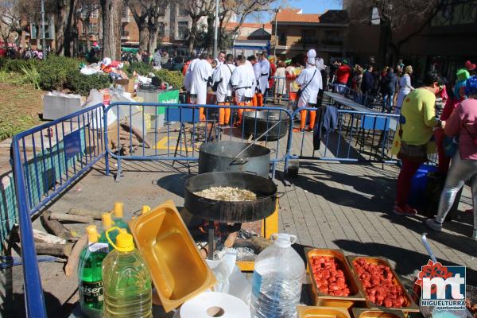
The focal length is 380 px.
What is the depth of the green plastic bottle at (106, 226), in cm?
230.1
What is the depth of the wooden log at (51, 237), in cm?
434.8
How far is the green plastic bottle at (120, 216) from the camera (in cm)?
248.0
